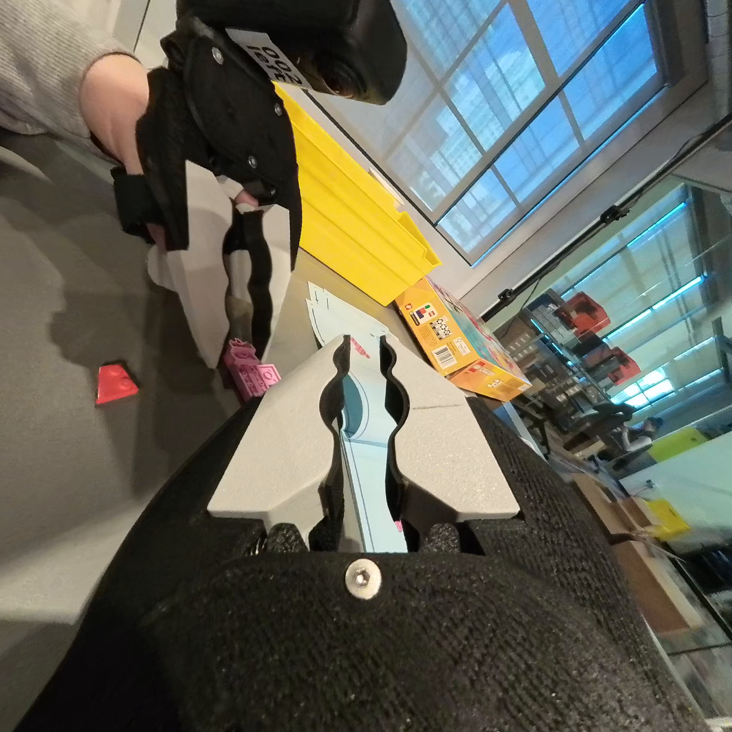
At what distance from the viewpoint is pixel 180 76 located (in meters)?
0.136

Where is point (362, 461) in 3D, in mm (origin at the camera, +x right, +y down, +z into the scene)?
(-2, 66, 213)

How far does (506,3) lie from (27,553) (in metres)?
3.443

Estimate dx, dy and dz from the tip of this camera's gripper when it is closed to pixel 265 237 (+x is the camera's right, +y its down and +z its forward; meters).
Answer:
(-0.061, -0.065, 0.033)

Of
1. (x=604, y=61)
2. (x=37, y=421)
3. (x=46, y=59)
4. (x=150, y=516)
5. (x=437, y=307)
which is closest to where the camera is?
(x=150, y=516)

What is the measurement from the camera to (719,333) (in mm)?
4842

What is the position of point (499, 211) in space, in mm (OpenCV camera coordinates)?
(1361, -1583, 3136)

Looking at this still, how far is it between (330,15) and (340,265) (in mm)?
297

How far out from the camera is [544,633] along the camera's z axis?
44mm

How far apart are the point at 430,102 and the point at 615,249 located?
9.461 feet

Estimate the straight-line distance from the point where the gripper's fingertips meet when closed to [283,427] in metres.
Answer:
0.078

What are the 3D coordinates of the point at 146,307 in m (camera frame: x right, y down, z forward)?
(-0.125, -0.034, 0.175)

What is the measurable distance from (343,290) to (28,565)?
1.150 ft

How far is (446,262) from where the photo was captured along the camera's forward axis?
3.347 m

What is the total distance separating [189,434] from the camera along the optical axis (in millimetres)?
146

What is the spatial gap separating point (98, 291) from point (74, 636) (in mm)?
149

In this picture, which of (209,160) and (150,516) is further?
(209,160)

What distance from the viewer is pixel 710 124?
2.426 meters

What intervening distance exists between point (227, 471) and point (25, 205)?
8.08 inches

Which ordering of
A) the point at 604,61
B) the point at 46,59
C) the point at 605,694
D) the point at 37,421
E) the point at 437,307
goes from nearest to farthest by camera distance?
the point at 605,694, the point at 37,421, the point at 46,59, the point at 437,307, the point at 604,61

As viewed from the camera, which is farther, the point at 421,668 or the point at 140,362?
the point at 140,362

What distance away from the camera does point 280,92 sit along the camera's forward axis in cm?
40.7

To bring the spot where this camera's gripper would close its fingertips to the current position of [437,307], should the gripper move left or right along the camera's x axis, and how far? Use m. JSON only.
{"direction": "right", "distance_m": 0.107}

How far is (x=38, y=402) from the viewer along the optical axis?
0.378 ft

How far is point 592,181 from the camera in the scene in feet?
9.805

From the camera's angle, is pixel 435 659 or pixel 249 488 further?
pixel 249 488

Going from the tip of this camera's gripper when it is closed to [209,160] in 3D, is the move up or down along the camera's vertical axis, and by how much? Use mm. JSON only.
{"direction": "up", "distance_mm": 89}
